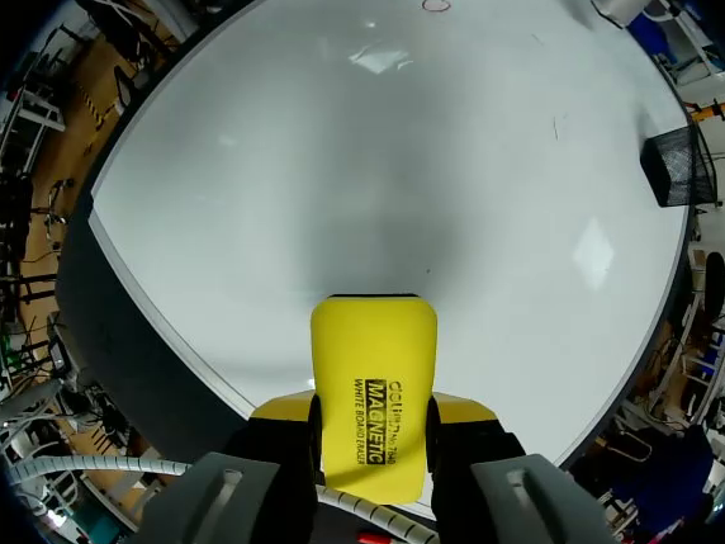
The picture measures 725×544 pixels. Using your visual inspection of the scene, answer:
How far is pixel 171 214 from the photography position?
6.53 inches

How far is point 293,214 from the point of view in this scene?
6.54 inches

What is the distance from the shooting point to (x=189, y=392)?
0.174 metres

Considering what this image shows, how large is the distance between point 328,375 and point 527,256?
0.159 m

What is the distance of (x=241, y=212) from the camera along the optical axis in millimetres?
166

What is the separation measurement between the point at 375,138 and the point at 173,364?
0.770 feet

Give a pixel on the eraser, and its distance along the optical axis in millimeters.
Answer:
[374,395], 96 millimeters

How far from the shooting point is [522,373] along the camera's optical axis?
6.83 inches

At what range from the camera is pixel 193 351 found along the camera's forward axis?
0.564 ft

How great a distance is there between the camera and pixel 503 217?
6.53 inches

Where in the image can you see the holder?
(673,165)

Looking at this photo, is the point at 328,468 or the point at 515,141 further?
the point at 515,141

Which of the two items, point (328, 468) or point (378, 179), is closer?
point (328, 468)

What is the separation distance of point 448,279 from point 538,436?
0.621 feet

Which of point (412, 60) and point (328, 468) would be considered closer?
point (328, 468)

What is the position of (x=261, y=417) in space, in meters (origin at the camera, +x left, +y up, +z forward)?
(0.036, -0.050, 0.078)

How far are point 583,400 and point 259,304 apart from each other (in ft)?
1.019

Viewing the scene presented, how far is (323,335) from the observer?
0.320 ft

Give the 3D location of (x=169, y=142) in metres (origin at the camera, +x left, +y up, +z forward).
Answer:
(0.164, 0.110, 0.162)
